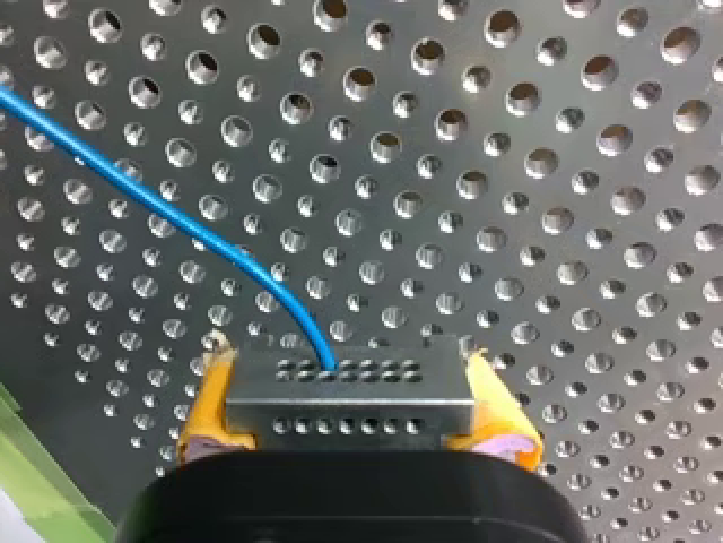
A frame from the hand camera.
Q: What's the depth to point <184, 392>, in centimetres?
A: 27.0 cm
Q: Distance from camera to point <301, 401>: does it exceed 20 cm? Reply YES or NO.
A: NO
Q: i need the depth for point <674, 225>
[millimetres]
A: 208 mm
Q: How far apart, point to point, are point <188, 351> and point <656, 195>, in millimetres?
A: 169 mm
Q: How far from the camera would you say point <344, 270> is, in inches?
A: 9.0 in
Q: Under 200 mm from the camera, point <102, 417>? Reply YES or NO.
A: NO
